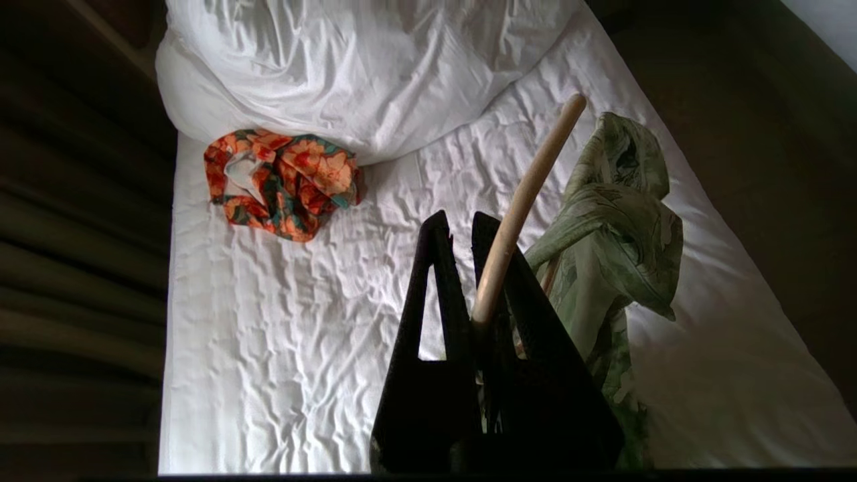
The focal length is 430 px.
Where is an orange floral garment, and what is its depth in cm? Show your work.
Pixel: (304, 173)
Opposite edges: (275, 234), (286, 136)
Apparent size = √((286 - 275)² + (234 - 136)²) = 99 px
Real size ≈ 22.3 cm
Distance from the camera = focal length · real size / apparent size = 430 · 22.3 / 99 = 96.9 cm
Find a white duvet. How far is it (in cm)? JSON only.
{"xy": [286, 306], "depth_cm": 92.3}
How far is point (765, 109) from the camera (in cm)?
136.9
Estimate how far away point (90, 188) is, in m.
1.576
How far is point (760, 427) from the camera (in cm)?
59.1
